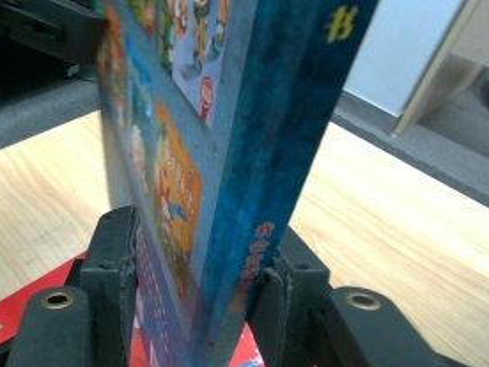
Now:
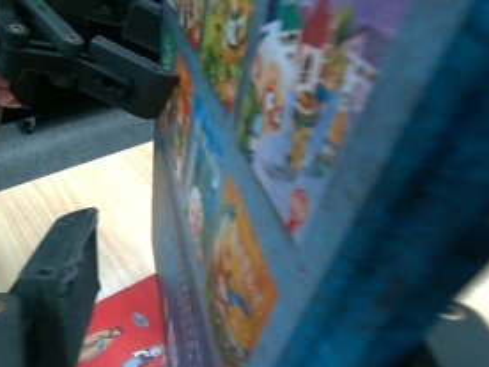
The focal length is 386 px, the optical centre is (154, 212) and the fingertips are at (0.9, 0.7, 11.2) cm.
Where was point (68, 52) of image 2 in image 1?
out of view
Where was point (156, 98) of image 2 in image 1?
[88, 41]
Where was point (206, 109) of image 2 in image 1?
[134, 43]
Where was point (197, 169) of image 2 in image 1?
[134, 106]
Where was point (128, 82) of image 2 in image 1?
[59, 27]
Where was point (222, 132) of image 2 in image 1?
[148, 58]
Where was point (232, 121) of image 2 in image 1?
[154, 43]
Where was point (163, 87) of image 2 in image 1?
[94, 30]
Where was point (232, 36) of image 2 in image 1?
out of view
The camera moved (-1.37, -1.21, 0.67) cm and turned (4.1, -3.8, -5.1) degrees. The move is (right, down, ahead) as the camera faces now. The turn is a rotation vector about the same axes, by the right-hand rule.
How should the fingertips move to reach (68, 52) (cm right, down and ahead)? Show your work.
Match in image 1: out of view, so can't triangulate
Depth by eye ≈ 15.4 cm
Right of the camera = (x − centre x) × depth ÷ focal length = (68 − 154) × 15.4 ÷ 386 = -3.4 cm
Down from the camera = (y − centre y) × depth ÷ focal length = (52 − 212) × 15.4 ÷ 386 = -6.4 cm
From the fingertips = (right, down, depth) − fingertips = (-3.4, -6.4, 15.4) − (0.9, 0.7, 11.2) = (-4.3, -7.1, 4.2) cm
Would the fingertips close on that exact spot? no
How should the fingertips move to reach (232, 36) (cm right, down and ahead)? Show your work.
Match in image 1: out of view, so can't triangulate
Depth by eye ≈ 10.2 cm
Right of the camera = (x − centre x) × depth ÷ focal length = (232 − 154) × 10.2 ÷ 386 = 2.1 cm
Down from the camera = (y − centre y) × depth ÷ focal length = (36 − 212) × 10.2 ÷ 386 = -4.7 cm
From the fingertips = (right, down, depth) − fingertips = (2.1, -4.7, 10.2) − (0.9, 0.7, 11.2) = (1.2, -5.4, -1.0) cm
Would the fingertips close on that exact spot? no
